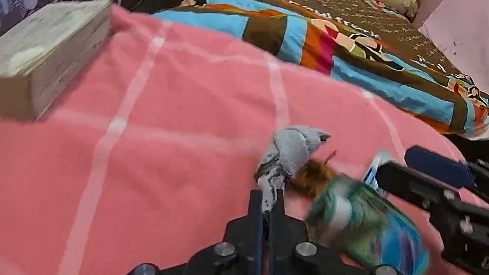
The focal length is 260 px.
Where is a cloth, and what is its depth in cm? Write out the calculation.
Pixel: (291, 147)
Edge pixels: (266, 149), (296, 173)
Apparent size = √((296 − 266)² + (173 − 149)²) = 38 px
Real size ≈ 2.0 cm
Distance from the camera = focal length × real size ÷ apparent size = 260 × 2.0 ÷ 38 = 13.7 cm
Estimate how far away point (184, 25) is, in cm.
22.2
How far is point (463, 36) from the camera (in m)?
1.12
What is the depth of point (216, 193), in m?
0.12
